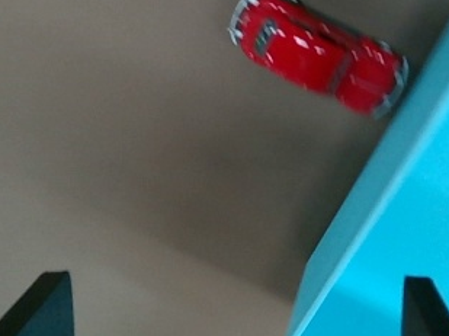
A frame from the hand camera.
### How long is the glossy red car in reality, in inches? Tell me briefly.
4.5 inches or so.

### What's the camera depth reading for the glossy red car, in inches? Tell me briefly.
About 13.3 inches from the camera.

